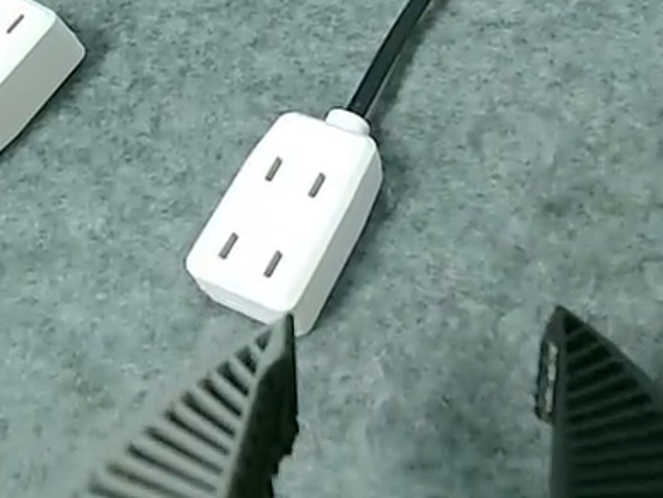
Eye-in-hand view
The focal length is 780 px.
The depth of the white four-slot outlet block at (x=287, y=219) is 17.1 centimetres.
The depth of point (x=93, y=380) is 18.8 centimetres.
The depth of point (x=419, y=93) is 19.6 centimetres.
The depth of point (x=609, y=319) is 17.5 centimetres.
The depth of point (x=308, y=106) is 20.3 centimetres.
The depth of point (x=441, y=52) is 20.0 centimetres.
